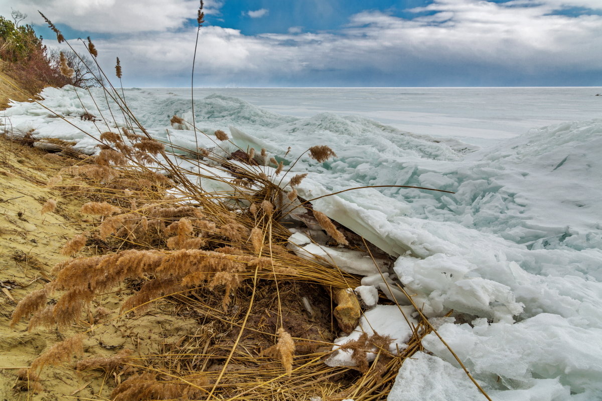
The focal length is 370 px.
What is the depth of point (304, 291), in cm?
209.7
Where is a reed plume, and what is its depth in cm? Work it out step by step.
Position in the image: (59, 352)
Endpoints: (30, 368), (83, 339)
Span in the image = √((83 − 30)² + (368 − 339)²) = 60 px
Actual span ≈ 18.8 cm
Depth = focal length × actual span / span in the image = 370 × 18.8 / 60 = 115.9 cm
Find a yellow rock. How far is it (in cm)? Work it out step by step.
Position in the image: (346, 310)
Endpoints: (344, 288), (349, 332)
Span in the image = √((349 − 344)² + (332 − 288)²) = 44 px
Actual span ≈ 22.5 cm
Depth = focal length × actual span / span in the image = 370 × 22.5 / 44 = 189.2 cm
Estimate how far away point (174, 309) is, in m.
1.883
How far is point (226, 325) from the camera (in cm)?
186.5
